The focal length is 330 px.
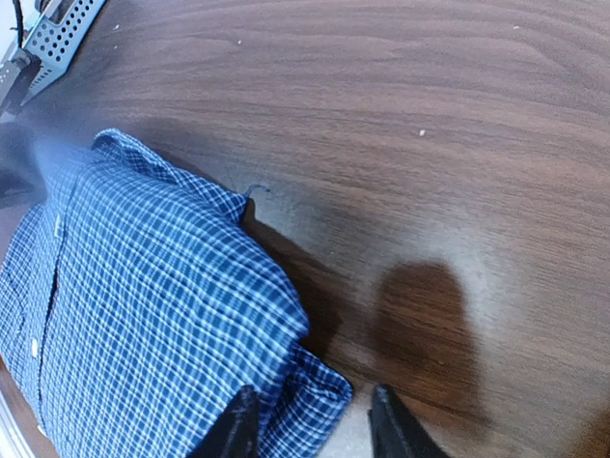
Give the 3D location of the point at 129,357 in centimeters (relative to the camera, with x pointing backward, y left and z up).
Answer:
(-12.5, 7.9, -5.7)

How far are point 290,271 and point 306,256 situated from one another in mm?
11

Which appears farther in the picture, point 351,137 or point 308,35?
point 308,35

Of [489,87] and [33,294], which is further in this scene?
[33,294]

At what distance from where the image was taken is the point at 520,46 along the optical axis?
0.130 meters

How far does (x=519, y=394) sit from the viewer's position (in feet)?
0.334

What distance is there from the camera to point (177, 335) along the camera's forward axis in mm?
115

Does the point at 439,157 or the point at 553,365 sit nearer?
the point at 553,365

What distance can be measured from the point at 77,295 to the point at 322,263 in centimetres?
12.9

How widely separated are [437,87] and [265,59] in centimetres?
11.1

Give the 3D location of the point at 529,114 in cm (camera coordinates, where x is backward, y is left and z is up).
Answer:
(-12.3, -10.6, 5.4)

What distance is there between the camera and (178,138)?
0.206 meters

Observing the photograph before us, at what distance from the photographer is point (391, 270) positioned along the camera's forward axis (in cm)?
13.5

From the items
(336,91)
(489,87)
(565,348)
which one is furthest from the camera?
(336,91)

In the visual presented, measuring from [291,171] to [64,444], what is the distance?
21.9 cm

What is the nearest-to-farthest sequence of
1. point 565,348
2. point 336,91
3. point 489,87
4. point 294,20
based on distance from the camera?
point 565,348, point 489,87, point 336,91, point 294,20

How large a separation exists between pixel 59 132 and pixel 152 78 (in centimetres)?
17.7

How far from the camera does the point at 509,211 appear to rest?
0.395 ft

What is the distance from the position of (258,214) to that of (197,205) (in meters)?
0.041

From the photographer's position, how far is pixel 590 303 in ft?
0.320

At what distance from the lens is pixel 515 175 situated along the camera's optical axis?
122 mm

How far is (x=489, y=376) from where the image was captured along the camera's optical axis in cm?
10.9

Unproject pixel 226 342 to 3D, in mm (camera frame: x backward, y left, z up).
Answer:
(-106, 27, -39)
